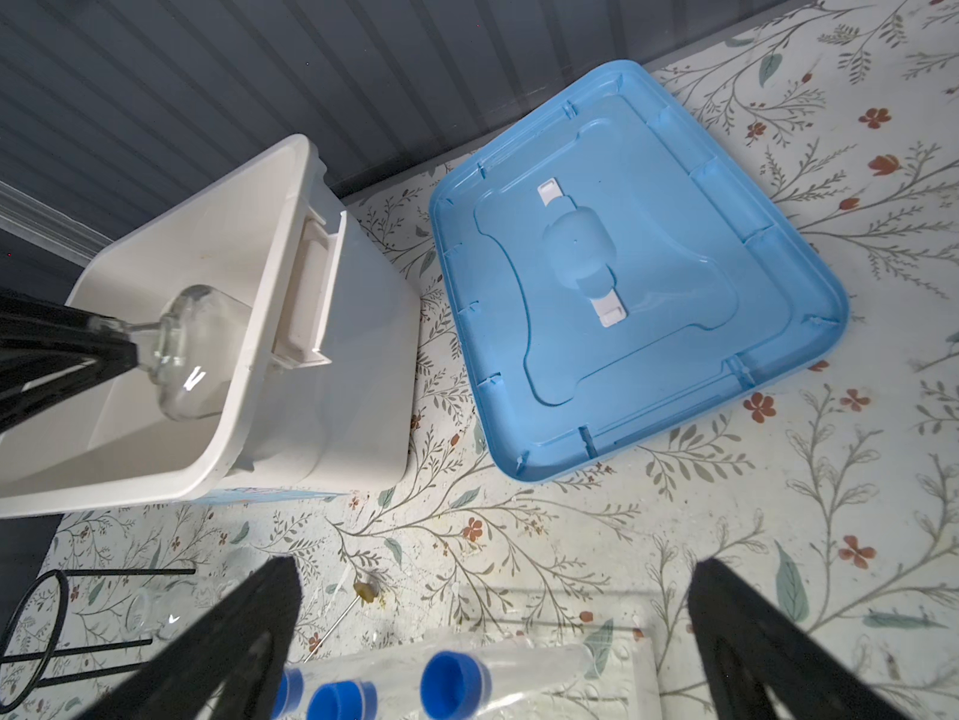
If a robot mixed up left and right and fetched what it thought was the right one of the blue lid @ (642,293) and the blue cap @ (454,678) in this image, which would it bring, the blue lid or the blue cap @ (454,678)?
the blue cap
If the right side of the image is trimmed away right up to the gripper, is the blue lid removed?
yes
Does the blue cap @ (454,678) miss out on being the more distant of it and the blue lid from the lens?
yes
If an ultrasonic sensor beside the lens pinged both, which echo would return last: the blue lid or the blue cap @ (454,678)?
the blue lid
